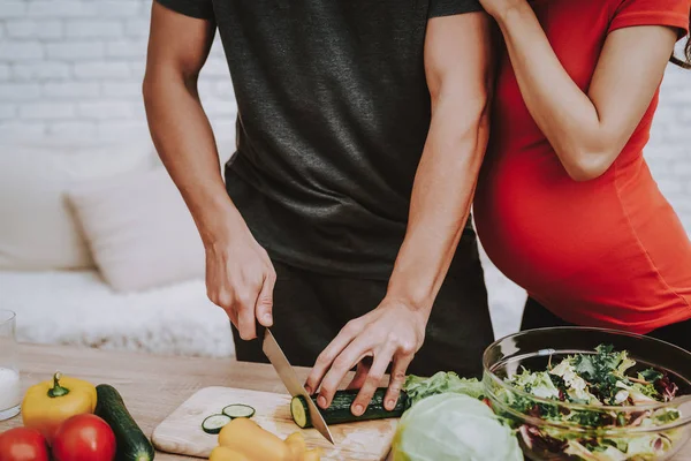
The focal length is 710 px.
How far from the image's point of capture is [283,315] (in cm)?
164

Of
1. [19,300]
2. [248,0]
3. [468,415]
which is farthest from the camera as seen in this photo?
[19,300]

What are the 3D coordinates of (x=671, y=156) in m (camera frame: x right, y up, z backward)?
(1.43, 0.33, -3.12)

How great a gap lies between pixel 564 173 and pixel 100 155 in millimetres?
2510

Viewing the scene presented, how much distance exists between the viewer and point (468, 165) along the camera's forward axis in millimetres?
1332

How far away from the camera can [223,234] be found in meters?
1.42

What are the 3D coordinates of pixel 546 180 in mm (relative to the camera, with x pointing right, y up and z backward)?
(373, 93, -1323)

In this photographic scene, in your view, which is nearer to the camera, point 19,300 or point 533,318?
point 533,318

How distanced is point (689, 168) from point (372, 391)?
2.52 m

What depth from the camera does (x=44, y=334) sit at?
2.72 m

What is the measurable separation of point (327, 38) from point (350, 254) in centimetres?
47

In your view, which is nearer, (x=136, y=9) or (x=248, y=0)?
(x=248, y=0)

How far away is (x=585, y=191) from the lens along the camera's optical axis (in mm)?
1307

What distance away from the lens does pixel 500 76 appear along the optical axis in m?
1.40

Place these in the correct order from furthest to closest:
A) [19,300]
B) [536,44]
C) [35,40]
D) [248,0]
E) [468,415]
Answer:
[35,40] > [19,300] > [248,0] > [536,44] > [468,415]

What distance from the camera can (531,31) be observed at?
4.15ft

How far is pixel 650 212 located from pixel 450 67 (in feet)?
1.50

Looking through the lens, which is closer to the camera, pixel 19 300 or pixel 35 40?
pixel 19 300

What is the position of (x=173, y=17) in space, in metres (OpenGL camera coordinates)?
(-0.37, 0.46, -1.53)

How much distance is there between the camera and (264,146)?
1.57 metres

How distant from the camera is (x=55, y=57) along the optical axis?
3.44m

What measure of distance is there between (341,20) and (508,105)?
15.2 inches

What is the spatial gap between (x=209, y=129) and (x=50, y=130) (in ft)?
7.36
